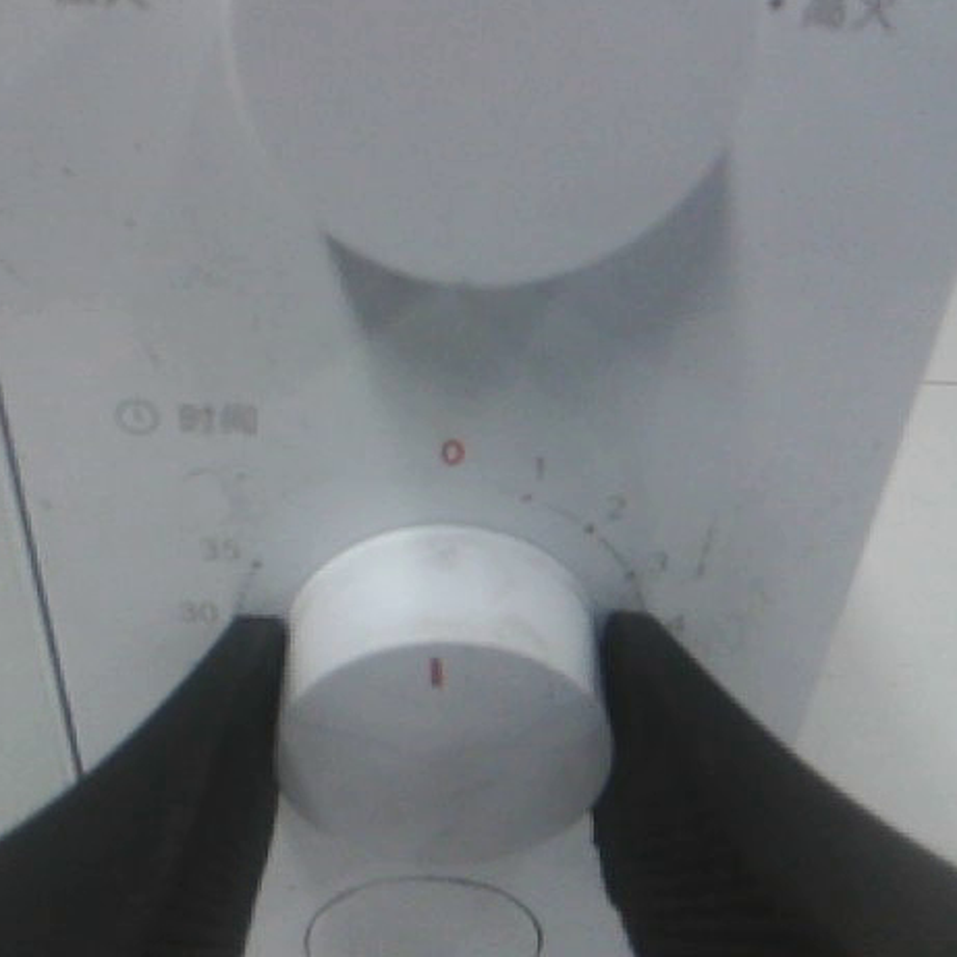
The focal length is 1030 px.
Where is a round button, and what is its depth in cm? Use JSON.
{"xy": [422, 926], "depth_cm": 15.5}
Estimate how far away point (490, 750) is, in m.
0.109
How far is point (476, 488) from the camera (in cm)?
11.2
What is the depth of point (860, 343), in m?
0.103
